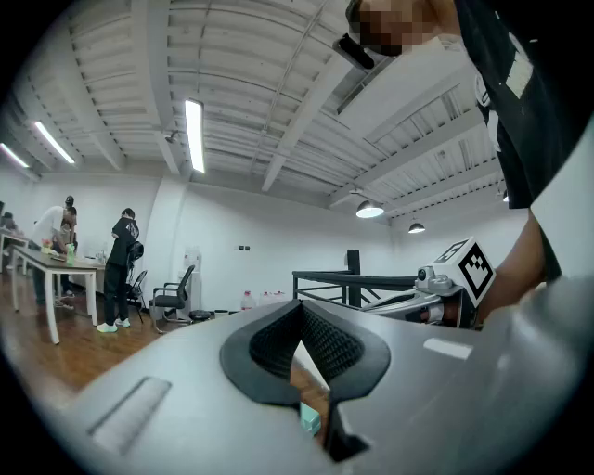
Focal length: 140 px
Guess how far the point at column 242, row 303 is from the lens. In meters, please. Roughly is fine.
The point at column 242, row 303 sits about 2.20 meters away.
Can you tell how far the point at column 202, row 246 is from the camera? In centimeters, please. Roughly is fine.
219 centimeters.
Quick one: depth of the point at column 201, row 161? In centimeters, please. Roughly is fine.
That's 147 centimeters.
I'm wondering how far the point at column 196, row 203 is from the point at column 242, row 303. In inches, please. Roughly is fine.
~79 inches
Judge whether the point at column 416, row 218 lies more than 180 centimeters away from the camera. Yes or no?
yes
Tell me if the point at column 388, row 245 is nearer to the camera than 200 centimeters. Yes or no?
no
